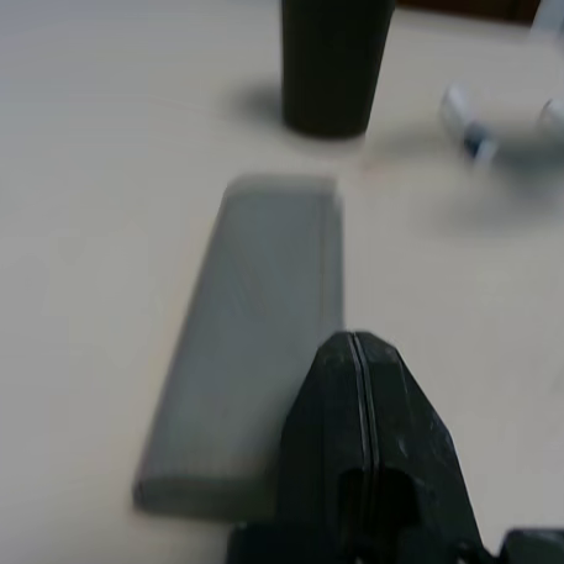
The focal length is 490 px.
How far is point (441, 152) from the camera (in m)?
0.317
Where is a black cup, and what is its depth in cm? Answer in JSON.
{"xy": [332, 37], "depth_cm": 27.3}
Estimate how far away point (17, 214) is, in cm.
24.5
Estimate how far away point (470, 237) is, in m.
0.249
